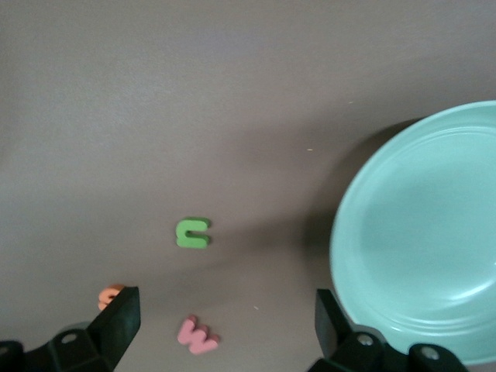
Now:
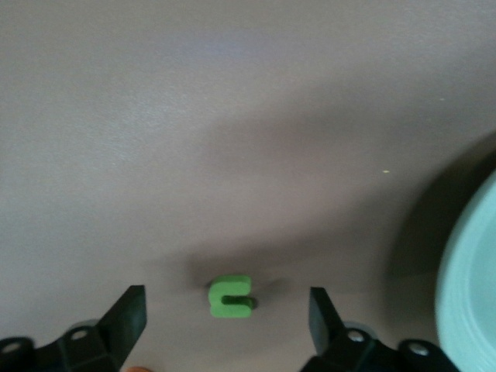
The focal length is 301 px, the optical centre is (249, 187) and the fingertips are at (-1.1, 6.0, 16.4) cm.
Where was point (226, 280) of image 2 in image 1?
[190, 219]
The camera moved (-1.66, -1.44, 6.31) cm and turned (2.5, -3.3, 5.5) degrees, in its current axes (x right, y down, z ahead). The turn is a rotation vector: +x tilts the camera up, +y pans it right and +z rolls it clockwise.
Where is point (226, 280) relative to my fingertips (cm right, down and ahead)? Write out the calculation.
In image 1: (190, 219)
Lens distortion: small
Without the rotation = (190, 219) rotated by (-2.5, 3.3, -5.5) degrees = (211, 237)
Disparity in y = 237 - 280 = -43 px
Pixels from centre = 237 - 187 = 50 px
Depth = (focal length * move down - pixels from centre * move ahead) / disparity = (301 * (-1.44) - 50 * 6.31) / (-43) = (-433.44 - 315.5) / (-43) = -748.94 / (-43) = 17.4 cm
Right of the camera = (x - centre x) * depth / focal length = (226 - 249) * 17.4 / 301 = -1.3 cm
Down from the camera = (y - centre y) * depth / focal length = (280 - 187) * 17.4 / 301 = 5.4 cm
From the fingertips = (right, down, depth) - fingertips = (-1.3, 5.4, 17.4) - (-1.1, 6.0, 16.4) = (-0.2, -0.6, 1.0) cm
Between the fingers? maybe
